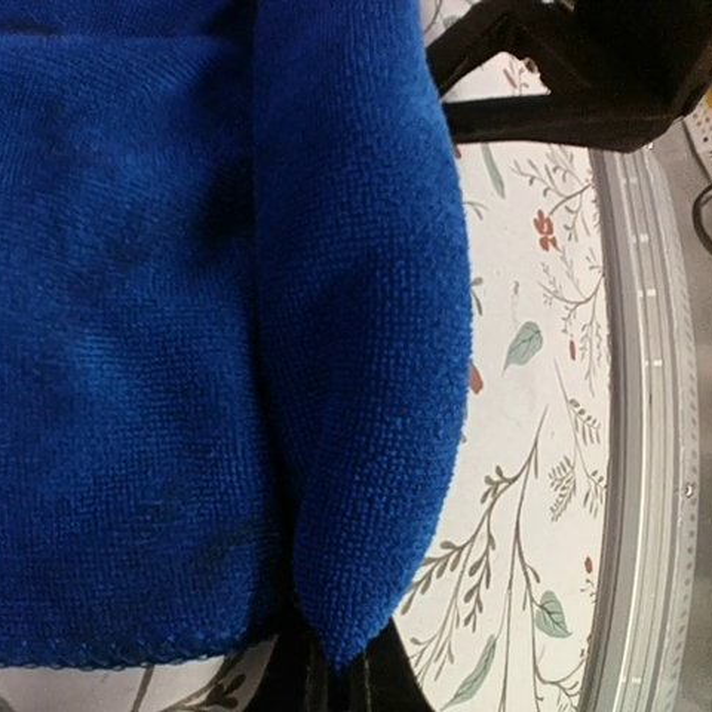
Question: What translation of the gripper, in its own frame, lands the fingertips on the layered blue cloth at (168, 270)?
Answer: 3 centimeters to the left, then 6 centimeters up, then 2 centimeters forward

